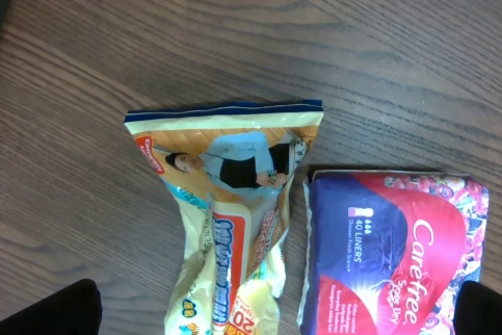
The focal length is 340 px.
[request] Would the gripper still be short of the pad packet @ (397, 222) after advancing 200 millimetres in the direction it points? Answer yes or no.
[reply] No
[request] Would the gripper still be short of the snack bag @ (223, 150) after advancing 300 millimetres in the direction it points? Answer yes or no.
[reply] No
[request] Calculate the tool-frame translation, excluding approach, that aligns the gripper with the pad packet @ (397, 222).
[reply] 0.085 metres right, 0.053 metres down
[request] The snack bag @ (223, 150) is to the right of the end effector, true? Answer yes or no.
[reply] No
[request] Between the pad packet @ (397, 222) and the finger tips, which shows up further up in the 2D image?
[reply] The pad packet @ (397, 222)
